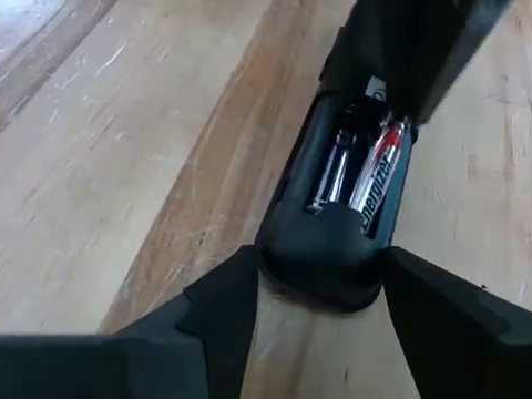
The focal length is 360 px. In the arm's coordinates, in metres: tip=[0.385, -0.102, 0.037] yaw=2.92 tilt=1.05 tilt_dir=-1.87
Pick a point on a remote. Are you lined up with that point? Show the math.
Remote: at (324, 227)
Where the gripper would land if lowered vertically: (324, 265)
Error right in the image ≈ -0.003 m
Error up in the image ≈ 0.007 m
Image right, in the arm's axes = (cos(yaw), sin(yaw)) = (cos(2.92), sin(2.92)) = (-0.976, 0.220)
Image up, in the arm's axes = (-sin(yaw), cos(yaw)) = (-0.220, -0.976)
Move = error right * image right + error up * image up = -0.003 * (-0.976, 0.220) + 0.007 * (-0.220, -0.976) = (0.001, -0.007) m
Target = tip + move = (0.385, -0.102) + (0.001, -0.007) = (0.386, -0.109) m
Length of the move = sqrt(0.001^2 + (-0.007)^2) = 0.007 m
Lined up (within 0.02 m)? 0.007 < 0.02, so yes
